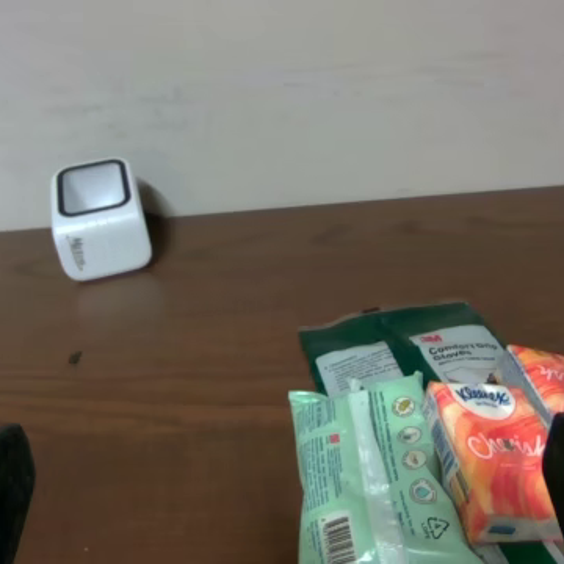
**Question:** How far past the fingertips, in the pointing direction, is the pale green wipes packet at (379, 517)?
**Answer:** It's 95mm.

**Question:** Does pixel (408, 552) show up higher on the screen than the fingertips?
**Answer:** No.

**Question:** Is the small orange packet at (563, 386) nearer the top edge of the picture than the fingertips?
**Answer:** Yes.

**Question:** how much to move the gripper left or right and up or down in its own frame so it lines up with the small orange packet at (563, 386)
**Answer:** In the gripper's own frame, pointing the fingers straight at the small orange packet at (563, 386) calls for a shift of 154mm right and 96mm down.

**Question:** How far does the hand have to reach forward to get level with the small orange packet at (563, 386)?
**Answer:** Around 156mm to go.

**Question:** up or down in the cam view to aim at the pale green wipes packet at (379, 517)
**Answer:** Head down to aim at the pale green wipes packet at (379, 517).

